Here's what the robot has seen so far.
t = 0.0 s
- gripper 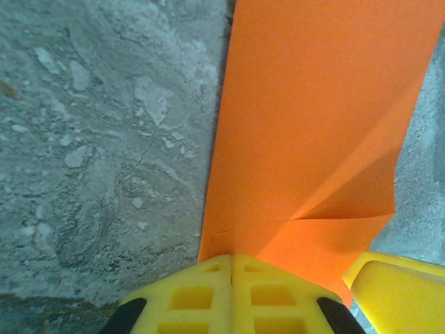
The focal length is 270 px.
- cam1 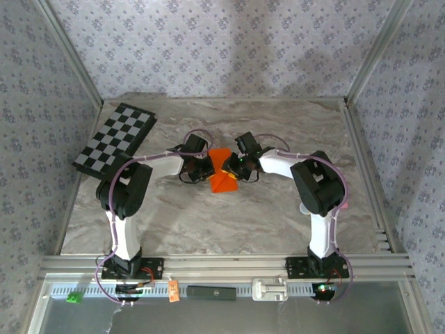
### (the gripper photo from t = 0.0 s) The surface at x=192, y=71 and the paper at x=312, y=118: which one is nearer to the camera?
The surface at x=192, y=71

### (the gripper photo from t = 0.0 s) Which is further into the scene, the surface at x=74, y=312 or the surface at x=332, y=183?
The surface at x=332, y=183

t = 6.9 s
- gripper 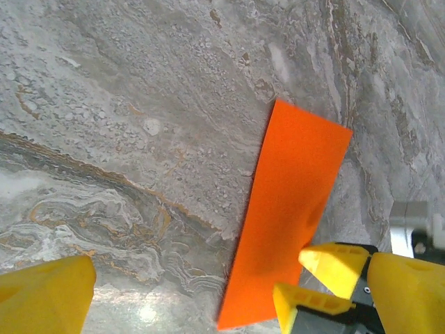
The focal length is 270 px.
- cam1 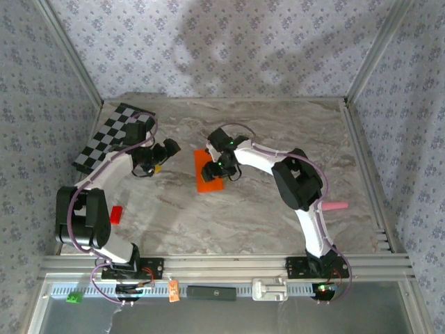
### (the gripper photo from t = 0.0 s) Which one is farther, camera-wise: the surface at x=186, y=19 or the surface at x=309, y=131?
The surface at x=309, y=131

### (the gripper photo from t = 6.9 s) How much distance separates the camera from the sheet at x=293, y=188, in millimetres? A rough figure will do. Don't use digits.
Two hundred forty-nine millimetres

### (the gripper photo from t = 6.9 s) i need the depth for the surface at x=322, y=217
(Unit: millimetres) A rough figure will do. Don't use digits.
Two hundred eighty-seven millimetres

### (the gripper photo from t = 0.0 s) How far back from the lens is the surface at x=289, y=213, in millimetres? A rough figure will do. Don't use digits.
One hundred millimetres

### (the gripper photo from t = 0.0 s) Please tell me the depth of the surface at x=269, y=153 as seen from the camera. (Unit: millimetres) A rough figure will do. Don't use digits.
Eighty-six millimetres

